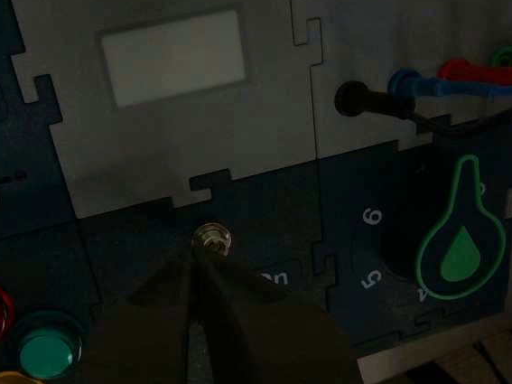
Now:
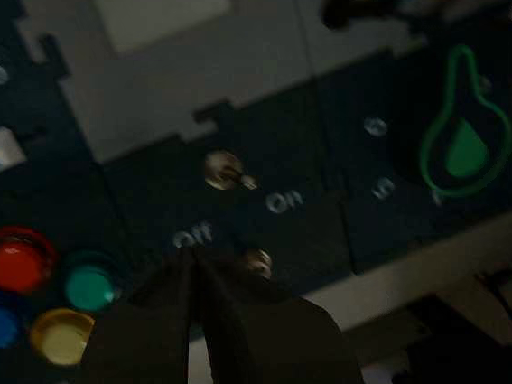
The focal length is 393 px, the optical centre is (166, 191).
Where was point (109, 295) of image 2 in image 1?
[68, 360]
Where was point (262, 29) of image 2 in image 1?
[273, 103]
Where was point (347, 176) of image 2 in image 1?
[337, 263]
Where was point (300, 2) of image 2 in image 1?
[315, 82]
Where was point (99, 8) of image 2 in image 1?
[106, 56]
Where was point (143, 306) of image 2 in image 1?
on the gripper
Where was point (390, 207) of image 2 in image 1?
[375, 299]
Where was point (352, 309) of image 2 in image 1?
hidden
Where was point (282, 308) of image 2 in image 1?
on the gripper
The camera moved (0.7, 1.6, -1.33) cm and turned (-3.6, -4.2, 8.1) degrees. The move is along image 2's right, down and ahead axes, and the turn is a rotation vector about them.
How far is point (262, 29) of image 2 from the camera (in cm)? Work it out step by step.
Same point in image 1: (273, 103)
Lens distortion: small
With the camera's turn undone = (273, 103) rotated by (3.6, 4.2, -8.1) degrees = (291, 57)
Disparity in x = 291 − 262 = 29 px
Pixels from centre = 291 − 166 = 125 px
Depth = (focal length × move right − pixels from centre × move ahead) ÷ disparity = (393 × 0.7 − 125 × (-1.33)) ÷ 29 = (275.1 − (-166.25)) ÷ 29 = 441.35 ÷ 29 = 15.2 cm
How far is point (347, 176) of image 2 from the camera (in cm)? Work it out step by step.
Same point in image 1: (337, 263)
Lens distortion: small
With the camera's turn undone = (337, 263) rotated by (3.6, 4.2, -8.1) degrees = (378, 212)
Disparity in y = 212 − 176 = 36 px
Pixels from centre = 212 − 191 = 21 px
Depth = (focal length × move down − pixels from centre × move ahead) ÷ disparity = (393 × 1.6 − 21 × (-1.33)) ÷ 36 = (628.8 − (-27.93)) ÷ 36 = 656.73 ÷ 36 = 18.2 cm
